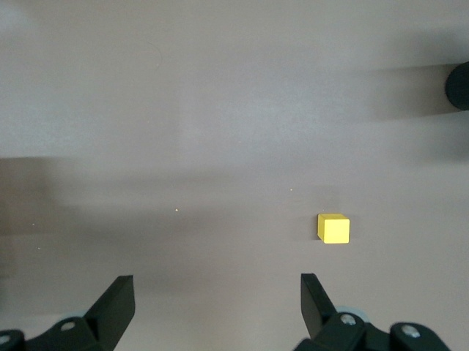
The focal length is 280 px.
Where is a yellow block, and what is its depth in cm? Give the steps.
Location: (333, 224)
Opposite edges: (318, 228), (349, 228)
Apparent size = 349 - 318 = 31 px
Physical size ~ 6.0 cm
Depth = focal length * physical size / apparent size = 280 * 6.0 / 31 = 54.2 cm
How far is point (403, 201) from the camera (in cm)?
60.0
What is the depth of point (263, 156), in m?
0.591
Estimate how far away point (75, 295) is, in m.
0.630
